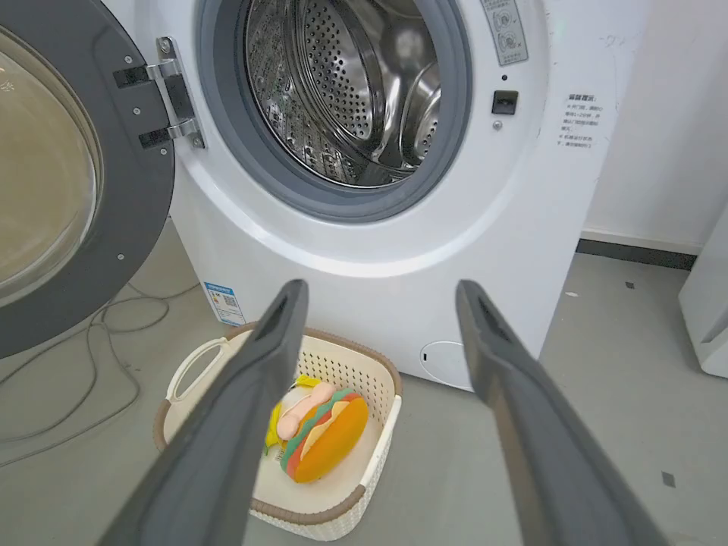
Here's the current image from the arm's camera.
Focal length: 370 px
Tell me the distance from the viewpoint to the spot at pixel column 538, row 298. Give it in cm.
45.2 cm
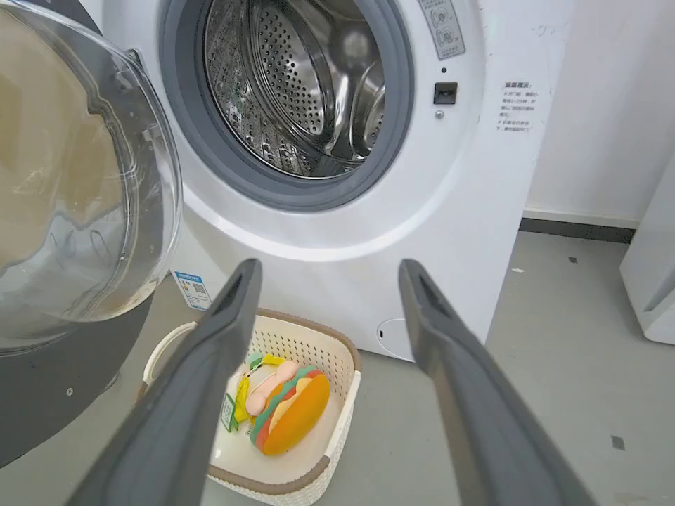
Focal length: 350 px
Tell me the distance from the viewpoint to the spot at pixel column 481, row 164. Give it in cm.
37.0 cm
